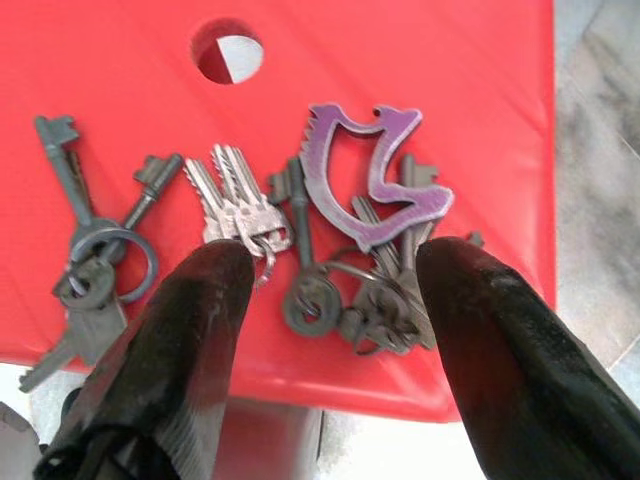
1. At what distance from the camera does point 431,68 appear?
6.0 in.
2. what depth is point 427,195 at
5.5 in.
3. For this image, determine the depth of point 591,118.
24.4 in.
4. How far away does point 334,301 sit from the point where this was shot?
5.2 in.
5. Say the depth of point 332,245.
5.7 in.
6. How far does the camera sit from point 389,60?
6.1 in.
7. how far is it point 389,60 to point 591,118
24.4 in.
